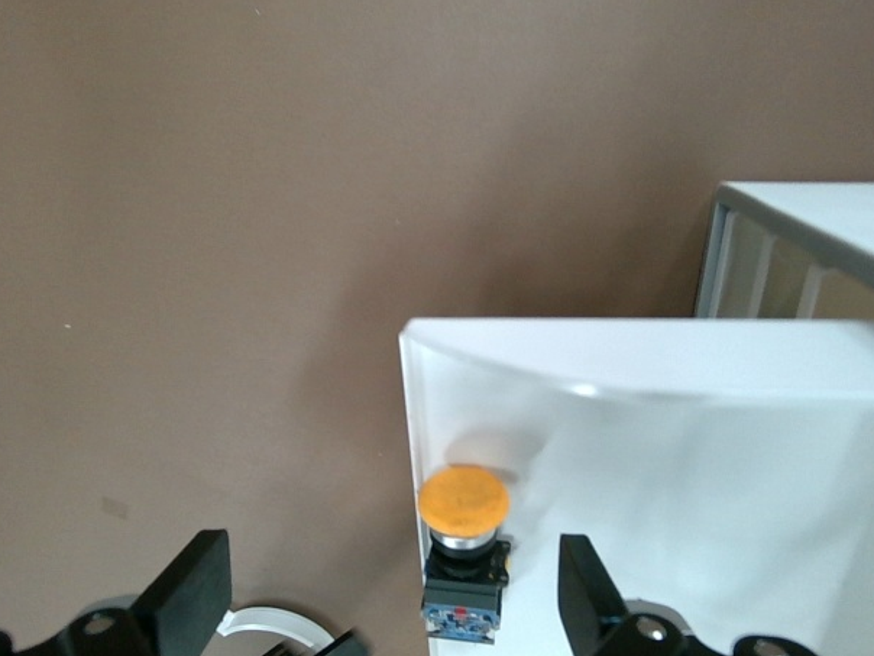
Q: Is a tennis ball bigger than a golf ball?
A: Yes, a tennis ball is bigger than a golf ball.
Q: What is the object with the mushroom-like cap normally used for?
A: Pressing to switch something
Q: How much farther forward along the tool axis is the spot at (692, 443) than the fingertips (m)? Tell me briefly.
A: About 0.055 meters.
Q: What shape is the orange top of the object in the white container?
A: Round, like a disc
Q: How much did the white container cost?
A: I can't tell its price from the photo.
